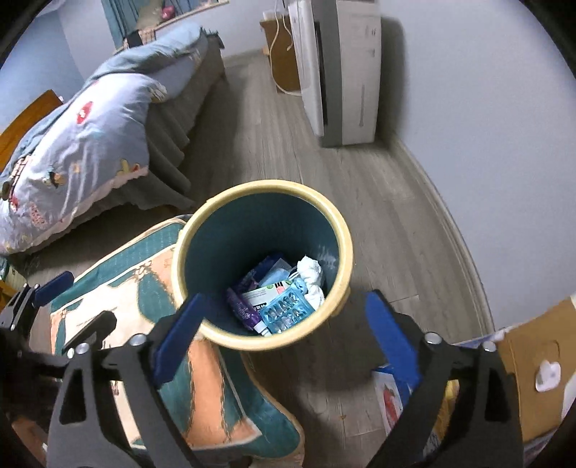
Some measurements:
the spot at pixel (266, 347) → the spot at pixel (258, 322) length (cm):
17.7
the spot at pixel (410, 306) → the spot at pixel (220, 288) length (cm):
44.0
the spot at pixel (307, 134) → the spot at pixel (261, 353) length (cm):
82.1
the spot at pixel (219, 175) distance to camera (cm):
80.0
